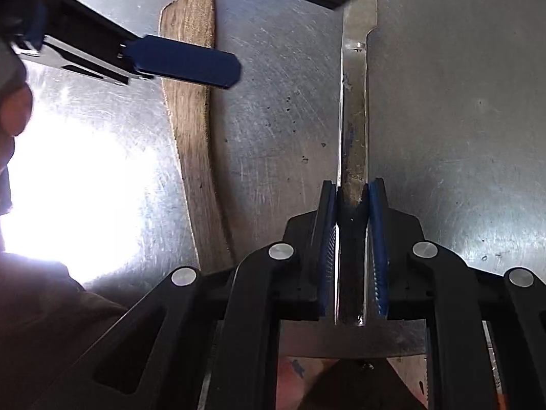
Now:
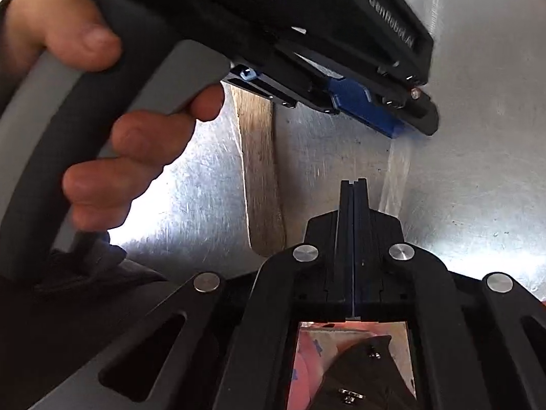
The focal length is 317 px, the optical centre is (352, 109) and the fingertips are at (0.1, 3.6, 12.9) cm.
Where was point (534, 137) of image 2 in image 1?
[527, 133]
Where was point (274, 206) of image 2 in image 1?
[221, 239]
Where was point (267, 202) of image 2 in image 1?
[214, 235]
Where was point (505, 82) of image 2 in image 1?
[488, 68]
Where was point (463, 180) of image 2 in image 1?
[441, 195]
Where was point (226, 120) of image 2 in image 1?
[166, 144]
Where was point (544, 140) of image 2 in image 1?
[540, 137]
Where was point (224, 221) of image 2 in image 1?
[177, 254]
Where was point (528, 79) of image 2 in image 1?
[517, 61]
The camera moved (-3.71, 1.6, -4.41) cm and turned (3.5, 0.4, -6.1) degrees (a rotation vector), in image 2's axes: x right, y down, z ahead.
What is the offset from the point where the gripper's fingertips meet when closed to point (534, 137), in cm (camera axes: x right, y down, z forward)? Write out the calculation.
Same point in image 1: (527, 133)
Lens distortion: large, but it mostly cancels out here
Without the rotation = (527, 133) rotated by (-3.5, -0.4, 6.1) degrees = (521, 171)
Disparity in y = 171 - 137 = 34 px
Pixels from centre = 171 - 109 = 62 px
Depth = (focal length * move down - pixels from centre * move ahead) / disparity = (317 * 1.6 - 62 * (-4.41)) / 34 = (507.2 - (-273.42)) / 34 = 780.62 / 34 = 23.0 cm
Right of the camera ≈ 15.1 cm
Down from the camera ≈ 2.3 cm
From the fingertips = (right, down, depth) - fingertips = (15.1, 2.3, 23.0) - (0.1, 3.6, 12.9) = (15.0, -1.3, 10.1) cm
Between the fingers? no
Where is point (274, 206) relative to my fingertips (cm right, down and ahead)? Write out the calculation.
Same point in image 1: (221, 239)
Lens distortion: too large to triangulate
Depth ≈ 23.5 cm
Right of the camera ≈ -6.1 cm
Down from the camera ≈ 7.6 cm
From the fingertips = (right, down, depth) - fingertips = (-6.1, 7.6, 23.5) - (0.1, 3.6, 12.9) = (-6.2, 4.0, 10.6) cm
Between the fingers? no
